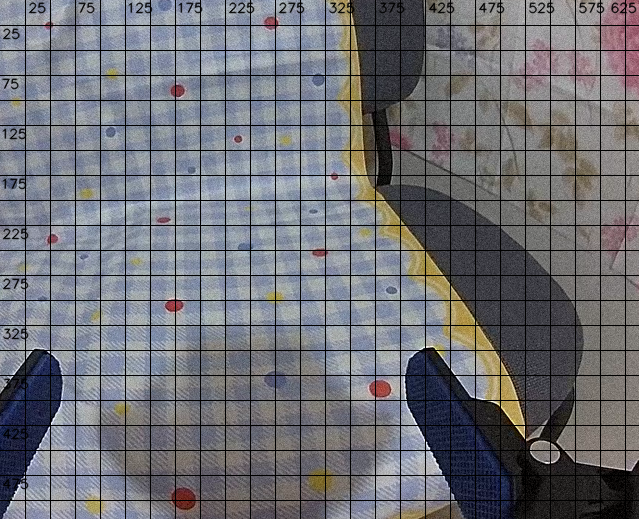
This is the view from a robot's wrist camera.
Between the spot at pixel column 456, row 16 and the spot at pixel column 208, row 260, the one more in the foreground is the spot at pixel column 208, row 260.
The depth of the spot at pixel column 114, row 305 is 0.35m.
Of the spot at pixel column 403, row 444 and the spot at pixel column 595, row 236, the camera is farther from the spot at pixel column 595, row 236.
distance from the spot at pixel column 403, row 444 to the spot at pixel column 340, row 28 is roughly 0.43m
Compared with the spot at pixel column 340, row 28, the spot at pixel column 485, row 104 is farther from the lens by 0.11m.
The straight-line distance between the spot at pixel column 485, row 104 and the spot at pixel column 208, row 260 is 0.44m.
